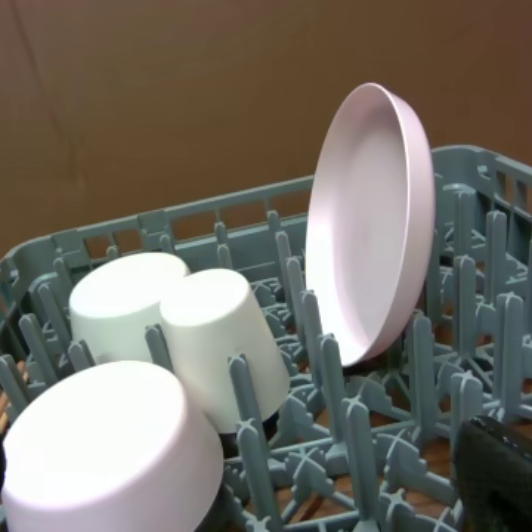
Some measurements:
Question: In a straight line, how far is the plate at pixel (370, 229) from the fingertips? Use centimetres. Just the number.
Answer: 26.9

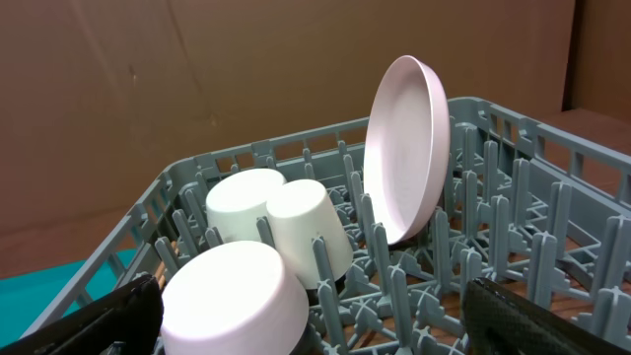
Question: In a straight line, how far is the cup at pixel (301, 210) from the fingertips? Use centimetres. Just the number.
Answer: 17.6

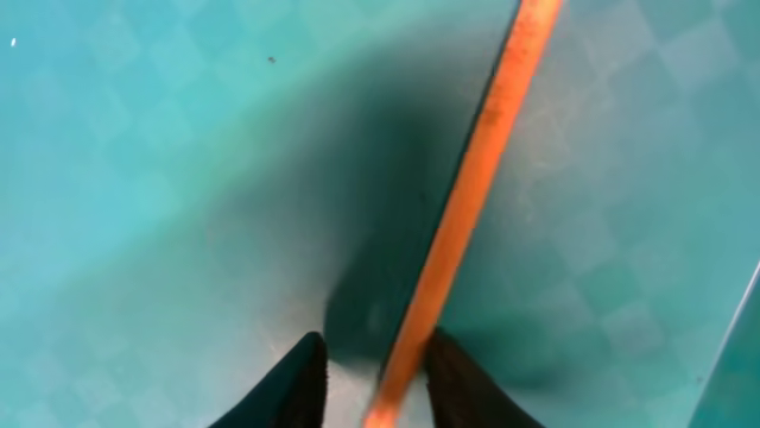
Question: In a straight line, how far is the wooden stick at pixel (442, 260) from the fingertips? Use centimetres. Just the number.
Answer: 2.8

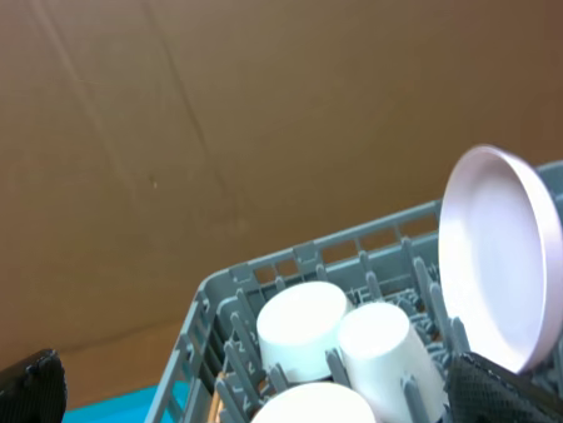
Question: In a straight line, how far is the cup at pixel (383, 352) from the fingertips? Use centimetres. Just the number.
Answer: 22.6

